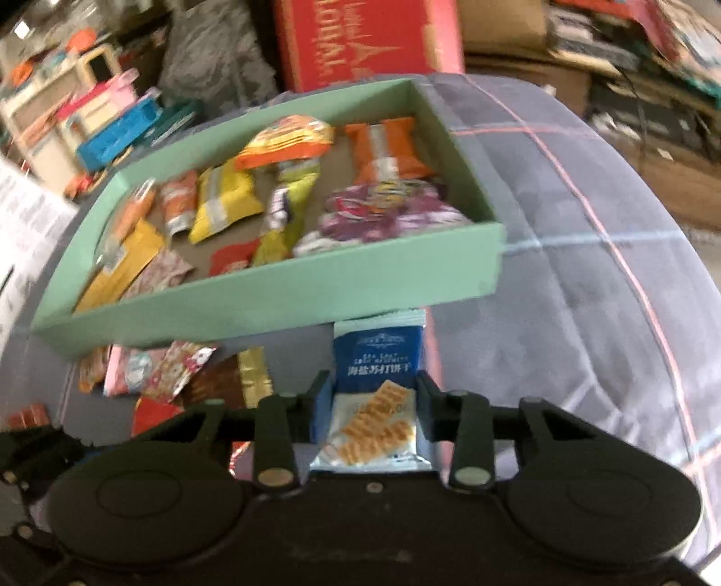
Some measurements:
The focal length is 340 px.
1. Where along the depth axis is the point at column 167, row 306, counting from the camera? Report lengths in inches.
Looks like 6.6 inches.
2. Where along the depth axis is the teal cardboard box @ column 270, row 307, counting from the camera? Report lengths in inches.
Looks like 7.0 inches.
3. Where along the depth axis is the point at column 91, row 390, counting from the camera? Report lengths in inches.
Looks like 7.6 inches.
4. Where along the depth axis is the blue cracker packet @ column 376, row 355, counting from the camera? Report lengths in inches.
Looks like 5.6 inches.
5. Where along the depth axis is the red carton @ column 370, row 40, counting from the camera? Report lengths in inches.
Looks like 18.5 inches.
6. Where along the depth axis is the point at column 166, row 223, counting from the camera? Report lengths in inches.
Looks like 10.9 inches.
